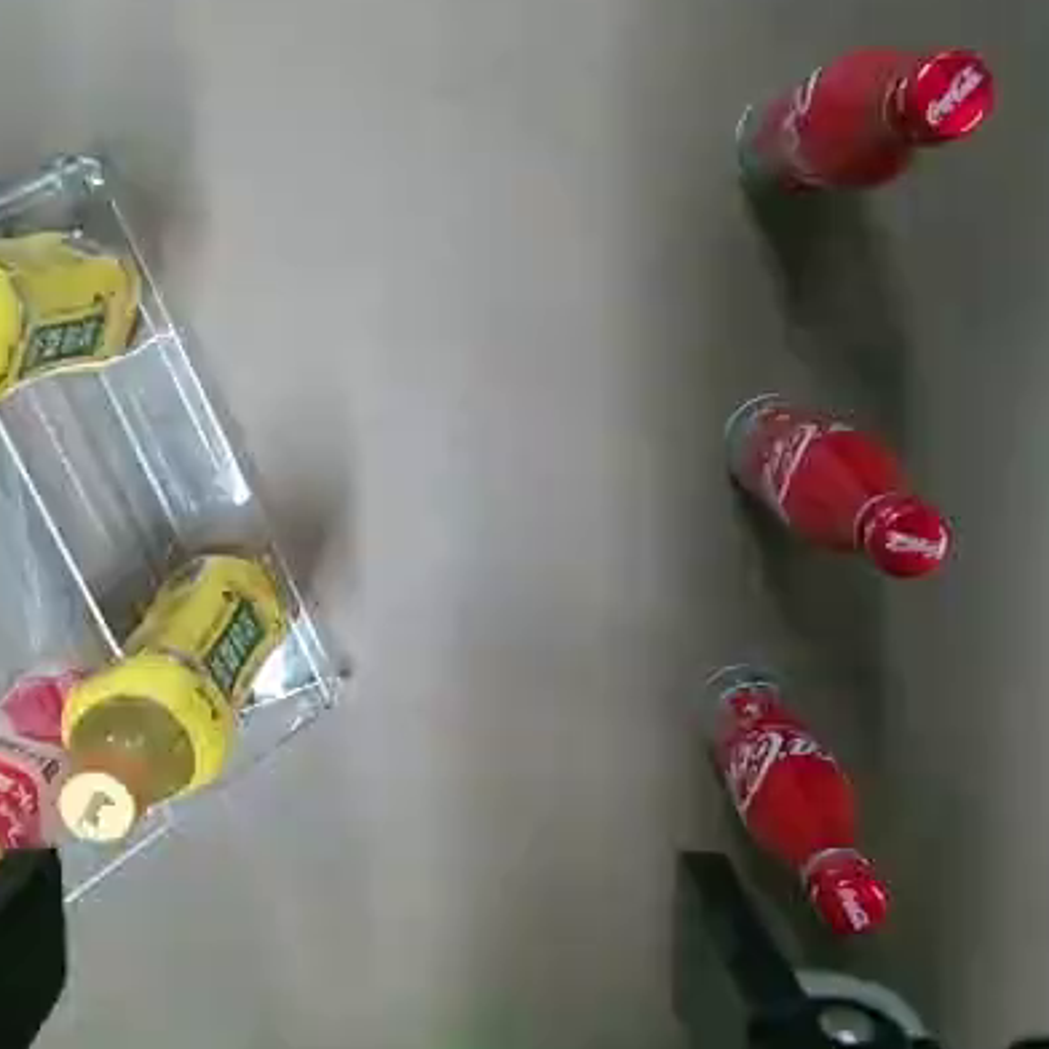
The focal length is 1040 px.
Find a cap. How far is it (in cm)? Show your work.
Position in the image: (945, 100)
Endpoints: (915, 68), (974, 127)
Apparent size = √((974 − 915)² + (127 − 68)²) = 83 px
Physical size ≈ 2.7 cm
Depth = focal length × physical size ÷ apparent size = 1040 × 2.7 ÷ 83 = 33.8 cm
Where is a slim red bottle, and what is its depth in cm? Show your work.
Position in the image: (790, 796)
Endpoints: (745, 825), (843, 776)
Apparent size = √((843 − 745)² + (825 − 776)²) = 110 px
Physical size ≈ 5.0 cm
Depth = focal length × physical size ÷ apparent size = 1040 × 5.0 ÷ 110 = 47.3 cm
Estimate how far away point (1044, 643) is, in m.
0.564
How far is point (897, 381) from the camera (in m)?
0.530
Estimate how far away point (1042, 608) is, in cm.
55.9
